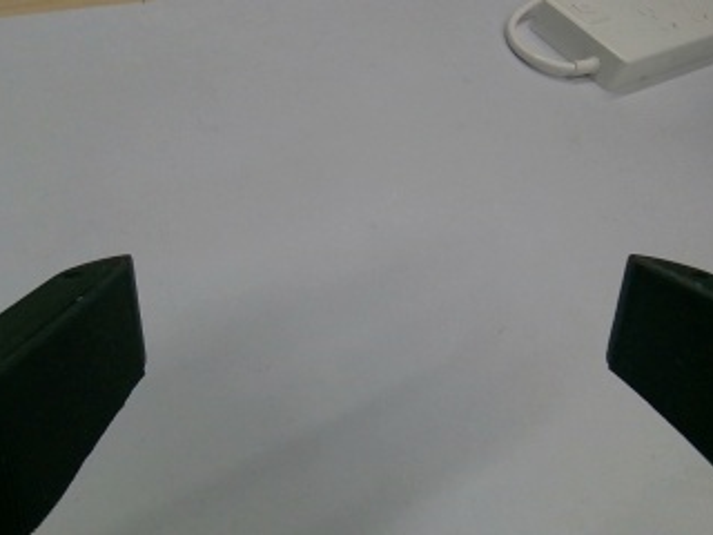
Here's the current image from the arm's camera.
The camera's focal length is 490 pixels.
Of the spot at (163, 21) and the spot at (377, 460), the more distant from the viewpoint is the spot at (163, 21).
The camera's distance to the spot at (676, 250) is greater than its distance to the spot at (25, 246) by 72 millimetres.
Checking the spot at (299, 117) against the spot at (593, 406), the farther from the camera turns out to be the spot at (299, 117).
Straight-line distance, the spot at (25, 246) to the spot at (593, 406): 255 millimetres.
The spot at (315, 360) lies at roughly 200 millimetres from the camera.
